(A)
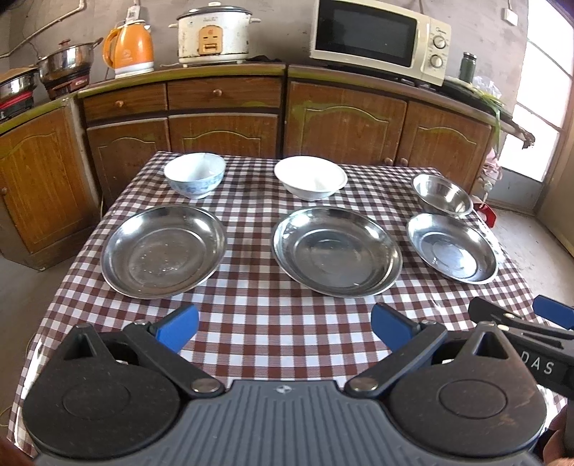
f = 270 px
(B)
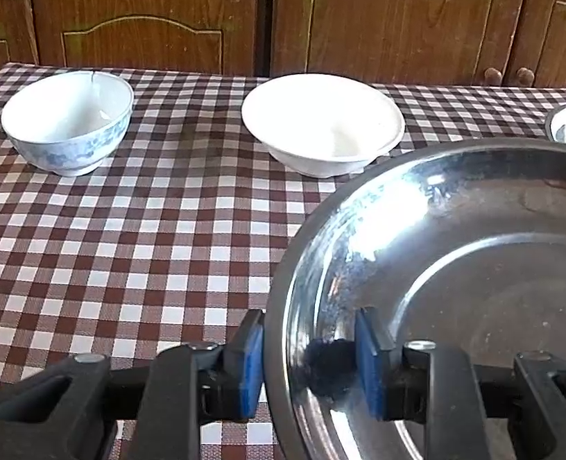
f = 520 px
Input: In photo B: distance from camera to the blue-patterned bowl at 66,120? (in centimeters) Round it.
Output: 49 centimeters.
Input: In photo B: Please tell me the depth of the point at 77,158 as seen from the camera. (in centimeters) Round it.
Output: 42 centimeters.
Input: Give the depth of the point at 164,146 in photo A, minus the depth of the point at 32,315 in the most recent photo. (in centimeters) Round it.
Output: 47 centimeters.
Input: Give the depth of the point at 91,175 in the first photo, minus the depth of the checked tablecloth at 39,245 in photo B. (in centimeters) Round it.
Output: 47 centimeters.
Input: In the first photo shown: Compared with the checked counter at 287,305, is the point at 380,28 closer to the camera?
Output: No.
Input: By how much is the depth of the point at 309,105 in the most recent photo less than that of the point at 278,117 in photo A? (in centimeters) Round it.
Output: 25 centimeters.
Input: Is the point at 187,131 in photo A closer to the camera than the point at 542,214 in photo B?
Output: No.
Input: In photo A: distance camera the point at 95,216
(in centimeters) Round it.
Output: 96 centimeters.
